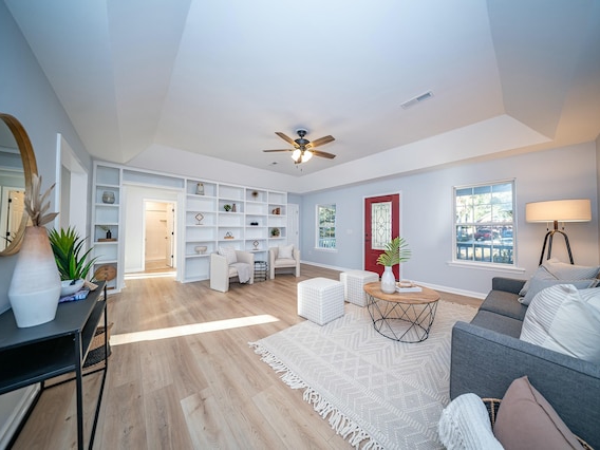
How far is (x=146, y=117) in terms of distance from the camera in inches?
109

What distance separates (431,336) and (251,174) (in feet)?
16.5

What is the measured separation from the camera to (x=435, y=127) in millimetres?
3297

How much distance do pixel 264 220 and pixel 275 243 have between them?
75cm

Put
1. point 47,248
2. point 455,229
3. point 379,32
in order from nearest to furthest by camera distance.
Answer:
point 47,248
point 379,32
point 455,229

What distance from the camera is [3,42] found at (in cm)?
123

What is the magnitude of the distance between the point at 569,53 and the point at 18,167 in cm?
387

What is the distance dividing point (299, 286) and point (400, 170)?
3.08 meters

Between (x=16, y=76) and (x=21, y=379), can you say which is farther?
(x=16, y=76)

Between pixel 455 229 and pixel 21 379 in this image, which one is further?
pixel 455 229

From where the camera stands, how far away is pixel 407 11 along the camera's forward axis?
1558 millimetres

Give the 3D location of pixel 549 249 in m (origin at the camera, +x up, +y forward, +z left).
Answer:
(-0.33, 2.76, -3.37)

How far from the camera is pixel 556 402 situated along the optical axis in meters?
0.83

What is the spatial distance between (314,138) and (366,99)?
4.12 ft

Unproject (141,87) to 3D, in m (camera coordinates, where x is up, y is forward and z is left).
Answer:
(1.33, 2.14, 1.52)

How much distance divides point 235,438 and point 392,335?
1.78m

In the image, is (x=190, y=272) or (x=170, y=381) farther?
(x=190, y=272)

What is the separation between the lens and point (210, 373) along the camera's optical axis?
1824 millimetres

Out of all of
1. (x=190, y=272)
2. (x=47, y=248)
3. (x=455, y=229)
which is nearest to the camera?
(x=47, y=248)

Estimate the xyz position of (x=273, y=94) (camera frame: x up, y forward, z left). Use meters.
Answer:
(1.57, 2.59, 0.32)

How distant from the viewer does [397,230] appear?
185 inches

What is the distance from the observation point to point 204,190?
206 inches

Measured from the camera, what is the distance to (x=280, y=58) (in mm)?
2057
